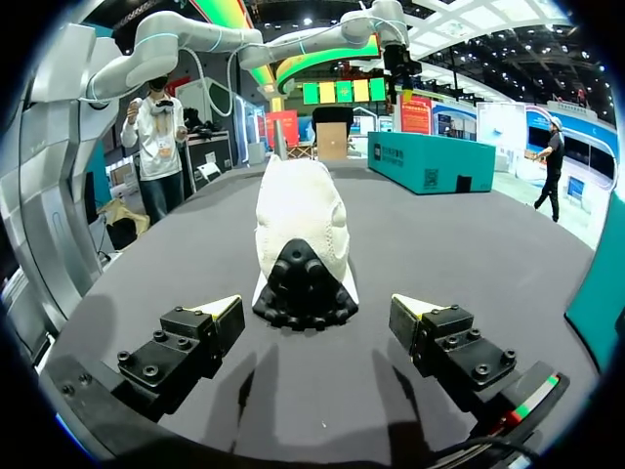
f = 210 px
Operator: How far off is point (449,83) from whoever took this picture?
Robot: Roughly 527 centimeters.
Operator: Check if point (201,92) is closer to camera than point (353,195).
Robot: no
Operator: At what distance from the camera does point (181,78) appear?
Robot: Its depth is about 334 centimeters.
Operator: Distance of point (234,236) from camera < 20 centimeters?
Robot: no
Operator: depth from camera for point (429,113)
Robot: I'd say 546 centimeters.
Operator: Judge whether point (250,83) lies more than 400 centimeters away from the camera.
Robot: yes
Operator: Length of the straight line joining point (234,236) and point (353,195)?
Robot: 27 centimeters
